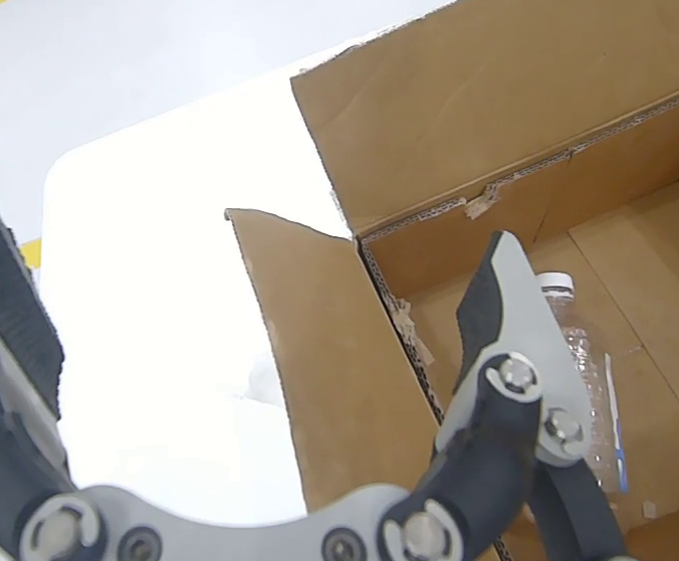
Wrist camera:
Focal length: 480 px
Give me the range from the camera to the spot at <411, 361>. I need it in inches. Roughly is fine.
12 in

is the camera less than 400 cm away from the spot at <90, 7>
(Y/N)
Y

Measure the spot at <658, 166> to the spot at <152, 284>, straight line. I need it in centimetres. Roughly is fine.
48 cm

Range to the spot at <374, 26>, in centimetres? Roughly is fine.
139 cm

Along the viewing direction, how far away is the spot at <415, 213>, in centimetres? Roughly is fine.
34 cm

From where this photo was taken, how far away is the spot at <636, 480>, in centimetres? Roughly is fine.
41 cm

